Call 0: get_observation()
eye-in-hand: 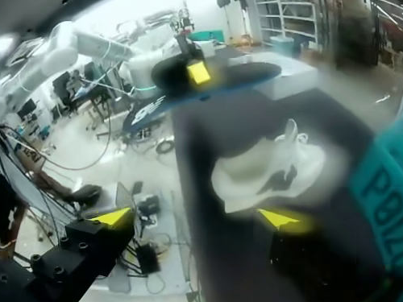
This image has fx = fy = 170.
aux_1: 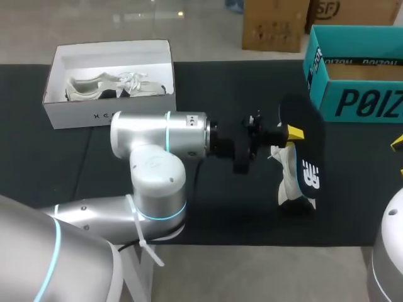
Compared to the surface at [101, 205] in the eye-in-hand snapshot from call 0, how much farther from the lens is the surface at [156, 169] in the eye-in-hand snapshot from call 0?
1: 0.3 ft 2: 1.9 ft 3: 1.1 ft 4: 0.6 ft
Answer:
2
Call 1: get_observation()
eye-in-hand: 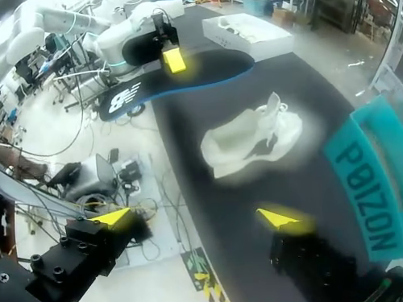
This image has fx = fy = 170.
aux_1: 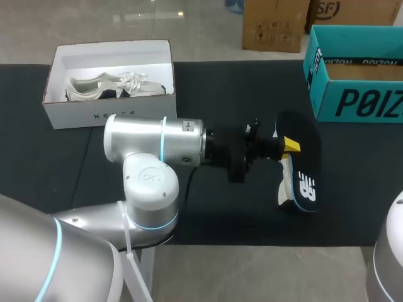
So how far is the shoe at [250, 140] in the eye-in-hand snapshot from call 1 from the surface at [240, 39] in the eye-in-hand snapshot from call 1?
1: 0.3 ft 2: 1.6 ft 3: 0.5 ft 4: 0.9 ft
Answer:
2
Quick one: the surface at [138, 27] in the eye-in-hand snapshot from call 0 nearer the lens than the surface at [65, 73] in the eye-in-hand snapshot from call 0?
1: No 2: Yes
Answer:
2
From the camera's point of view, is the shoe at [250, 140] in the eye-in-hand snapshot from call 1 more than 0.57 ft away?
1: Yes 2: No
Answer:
1
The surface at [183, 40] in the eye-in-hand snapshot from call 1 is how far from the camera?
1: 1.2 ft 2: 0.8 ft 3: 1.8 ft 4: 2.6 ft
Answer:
4
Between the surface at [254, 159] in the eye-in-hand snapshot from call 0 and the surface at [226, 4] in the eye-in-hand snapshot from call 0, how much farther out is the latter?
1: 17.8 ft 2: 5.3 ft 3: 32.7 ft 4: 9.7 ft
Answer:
4
